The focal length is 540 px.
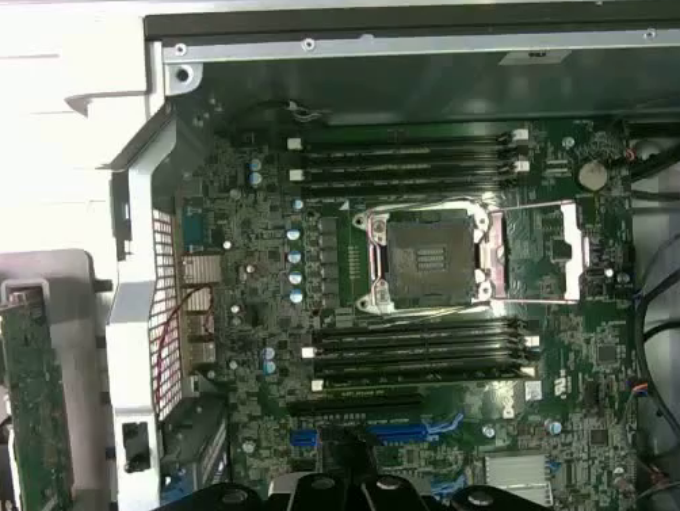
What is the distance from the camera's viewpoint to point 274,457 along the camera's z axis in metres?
0.355

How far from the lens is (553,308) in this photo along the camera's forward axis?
1.210 ft

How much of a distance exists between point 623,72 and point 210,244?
0.257 m

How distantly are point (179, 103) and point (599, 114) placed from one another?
28.3 cm

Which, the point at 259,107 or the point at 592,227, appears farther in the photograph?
the point at 592,227

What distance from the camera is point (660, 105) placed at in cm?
34.8

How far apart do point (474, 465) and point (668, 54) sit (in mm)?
268

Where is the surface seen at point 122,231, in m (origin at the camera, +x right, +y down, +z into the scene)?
(-0.090, -0.010, 0.218)

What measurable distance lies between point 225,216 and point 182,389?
4.53 inches

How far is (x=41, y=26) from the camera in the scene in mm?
365

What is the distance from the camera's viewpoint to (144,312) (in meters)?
0.206

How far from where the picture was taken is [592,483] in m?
0.370

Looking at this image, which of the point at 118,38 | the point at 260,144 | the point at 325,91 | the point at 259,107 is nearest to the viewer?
the point at 118,38

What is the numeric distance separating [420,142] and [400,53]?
152mm

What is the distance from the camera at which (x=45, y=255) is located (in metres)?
0.360

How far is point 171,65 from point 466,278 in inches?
9.20

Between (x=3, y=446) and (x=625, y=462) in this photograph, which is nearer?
(x=3, y=446)

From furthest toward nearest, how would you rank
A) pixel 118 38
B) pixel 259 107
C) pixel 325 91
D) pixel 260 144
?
pixel 260 144 → pixel 259 107 → pixel 325 91 → pixel 118 38

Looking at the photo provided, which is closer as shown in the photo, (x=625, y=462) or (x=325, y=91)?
(x=325, y=91)

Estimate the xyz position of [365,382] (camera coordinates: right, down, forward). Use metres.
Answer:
(0.017, 0.085, 0.355)

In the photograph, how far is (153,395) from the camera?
0.204 m

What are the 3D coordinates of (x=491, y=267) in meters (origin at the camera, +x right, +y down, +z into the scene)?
(0.100, 0.008, 0.358)

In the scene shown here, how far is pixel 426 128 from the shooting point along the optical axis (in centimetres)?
36.1
